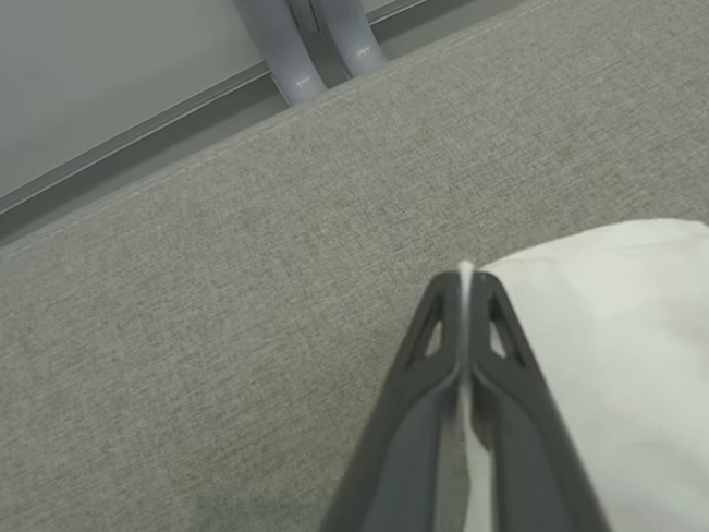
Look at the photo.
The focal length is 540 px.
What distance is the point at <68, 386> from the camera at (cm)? 18.2 centimetres.
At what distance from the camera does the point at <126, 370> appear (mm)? 180 millimetres.
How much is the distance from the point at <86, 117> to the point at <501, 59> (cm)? 43.4 centimetres.
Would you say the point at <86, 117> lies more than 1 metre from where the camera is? No.
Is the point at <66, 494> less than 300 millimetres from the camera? Yes.
